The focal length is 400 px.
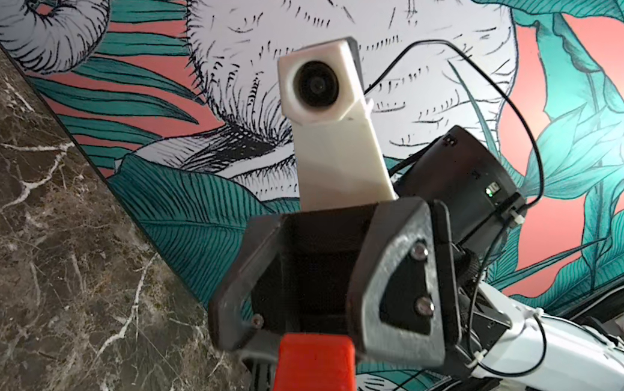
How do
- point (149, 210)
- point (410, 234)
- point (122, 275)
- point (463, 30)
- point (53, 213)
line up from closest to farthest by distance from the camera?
point (410, 234) → point (53, 213) → point (122, 275) → point (463, 30) → point (149, 210)

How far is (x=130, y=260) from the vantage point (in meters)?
0.507

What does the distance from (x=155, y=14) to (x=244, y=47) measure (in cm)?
13.1

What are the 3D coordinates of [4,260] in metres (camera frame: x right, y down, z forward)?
(-0.267, 0.053, 0.346)

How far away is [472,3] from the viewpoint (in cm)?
58.6

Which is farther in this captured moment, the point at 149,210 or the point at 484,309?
the point at 149,210

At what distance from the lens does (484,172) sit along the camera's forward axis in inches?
9.91

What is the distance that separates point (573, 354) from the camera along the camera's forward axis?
349 millimetres

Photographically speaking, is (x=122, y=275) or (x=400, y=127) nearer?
(x=122, y=275)

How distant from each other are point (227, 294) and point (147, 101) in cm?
54.2

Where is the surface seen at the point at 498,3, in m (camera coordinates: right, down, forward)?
(0.268, -0.257, 0.588)

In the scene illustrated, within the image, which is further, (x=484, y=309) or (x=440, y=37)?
(x=440, y=37)

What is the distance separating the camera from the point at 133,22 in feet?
1.885

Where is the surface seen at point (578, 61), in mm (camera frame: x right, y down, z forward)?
(400, -189, 615)

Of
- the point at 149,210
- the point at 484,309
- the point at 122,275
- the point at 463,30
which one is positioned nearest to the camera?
the point at 484,309

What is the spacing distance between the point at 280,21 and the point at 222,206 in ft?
0.912

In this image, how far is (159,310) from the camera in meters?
0.508

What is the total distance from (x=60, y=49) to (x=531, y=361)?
67.9 centimetres

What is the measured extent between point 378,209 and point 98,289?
0.375 meters

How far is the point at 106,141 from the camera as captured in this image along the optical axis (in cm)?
61.6

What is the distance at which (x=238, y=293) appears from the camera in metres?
0.142

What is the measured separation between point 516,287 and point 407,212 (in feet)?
2.191

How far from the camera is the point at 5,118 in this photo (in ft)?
1.441
